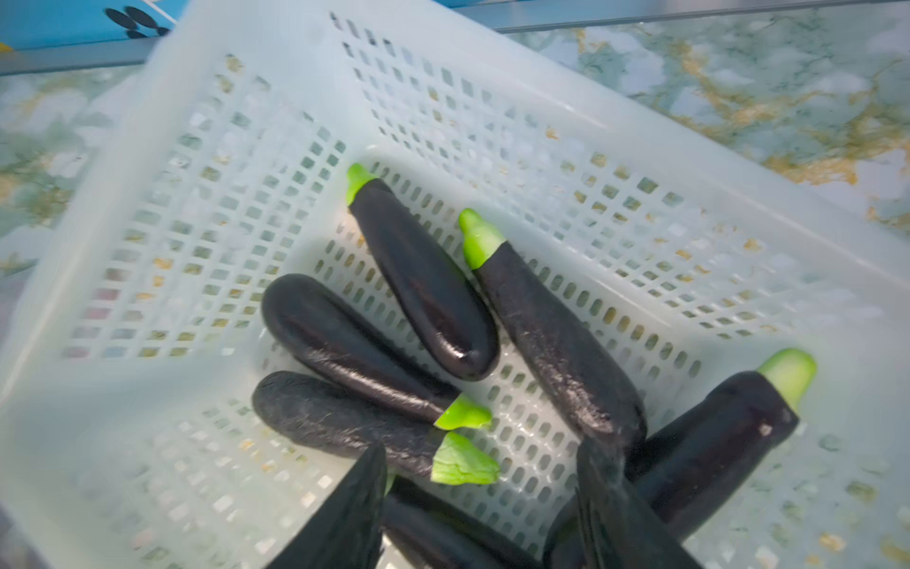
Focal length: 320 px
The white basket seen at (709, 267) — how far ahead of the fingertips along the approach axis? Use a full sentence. Looking down the gripper's axis, the fingertips are behind the white basket seen at (709, 267) by 7.0 centimetres.
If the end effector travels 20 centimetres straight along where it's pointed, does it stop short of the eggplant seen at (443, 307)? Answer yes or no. No.
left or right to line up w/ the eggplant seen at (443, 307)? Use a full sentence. To reach the eggplant seen at (443, 307), the hand has to go left.
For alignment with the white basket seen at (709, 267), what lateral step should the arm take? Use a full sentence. The off-center distance of the white basket seen at (709, 267) from the gripper centerline is 10.6 centimetres right.
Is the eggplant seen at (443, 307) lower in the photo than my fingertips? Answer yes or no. No.
